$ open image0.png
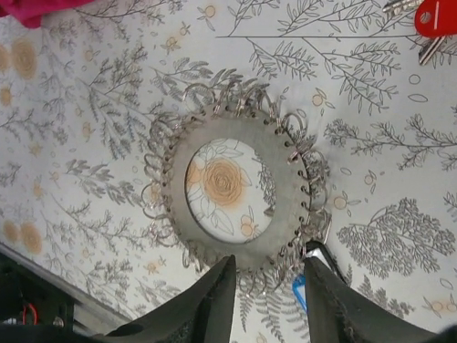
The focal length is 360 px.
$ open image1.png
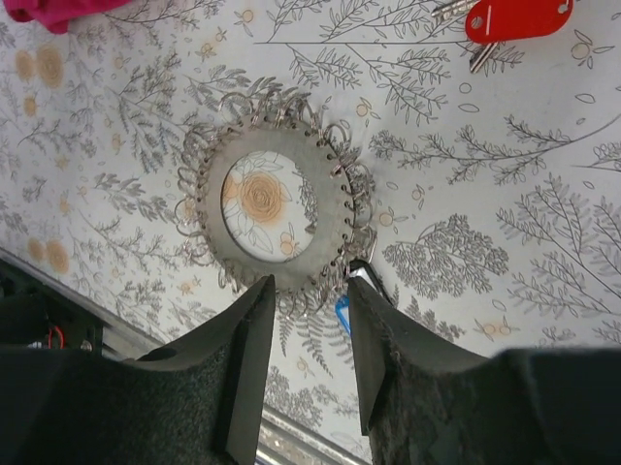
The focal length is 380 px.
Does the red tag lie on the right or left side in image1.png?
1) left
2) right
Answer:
2)
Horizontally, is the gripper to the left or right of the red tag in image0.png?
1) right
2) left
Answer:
2)
